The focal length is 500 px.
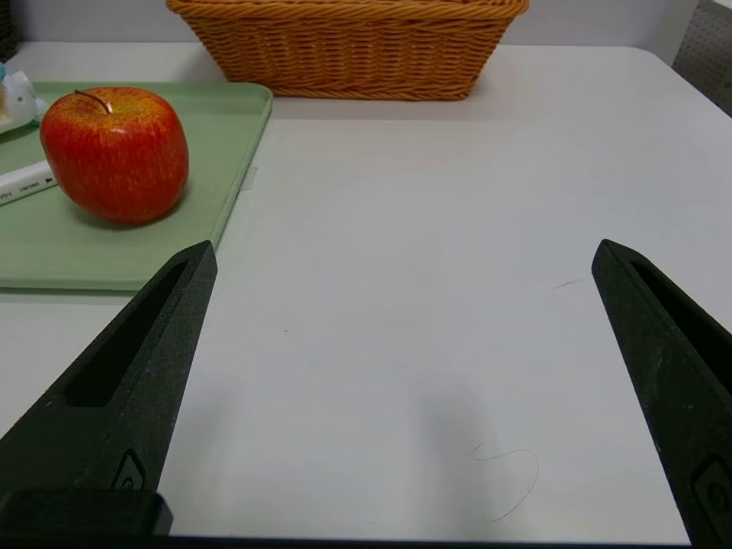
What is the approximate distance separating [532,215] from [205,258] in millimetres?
257

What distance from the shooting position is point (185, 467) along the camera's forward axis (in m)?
0.193

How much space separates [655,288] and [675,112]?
429mm

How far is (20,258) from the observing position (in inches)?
11.13

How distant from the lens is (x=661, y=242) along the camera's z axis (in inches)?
11.79

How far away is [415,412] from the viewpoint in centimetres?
21.2

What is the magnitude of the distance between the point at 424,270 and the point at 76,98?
0.221 m

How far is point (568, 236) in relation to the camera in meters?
0.304

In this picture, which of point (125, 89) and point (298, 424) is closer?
point (298, 424)

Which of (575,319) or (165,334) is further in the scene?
(575,319)

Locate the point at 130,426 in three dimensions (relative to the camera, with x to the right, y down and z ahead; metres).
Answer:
(-0.035, 0.023, 0.073)

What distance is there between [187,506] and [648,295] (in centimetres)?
17.0

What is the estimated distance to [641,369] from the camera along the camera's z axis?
0.316ft

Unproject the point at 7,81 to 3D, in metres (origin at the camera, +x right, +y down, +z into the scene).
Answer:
(-0.273, -0.147, 0.371)

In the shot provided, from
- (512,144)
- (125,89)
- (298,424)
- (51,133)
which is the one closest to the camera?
(298,424)

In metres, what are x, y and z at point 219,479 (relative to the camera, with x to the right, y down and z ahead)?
(-0.057, 0.079, 0.189)

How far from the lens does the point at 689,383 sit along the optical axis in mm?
81

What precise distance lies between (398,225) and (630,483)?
184mm

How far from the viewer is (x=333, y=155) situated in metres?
0.377

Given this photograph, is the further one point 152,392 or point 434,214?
point 434,214

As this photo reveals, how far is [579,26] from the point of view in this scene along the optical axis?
56.2cm

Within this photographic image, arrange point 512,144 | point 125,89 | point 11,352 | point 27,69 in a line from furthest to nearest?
point 27,69 → point 512,144 → point 125,89 → point 11,352

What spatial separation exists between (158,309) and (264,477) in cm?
12.0
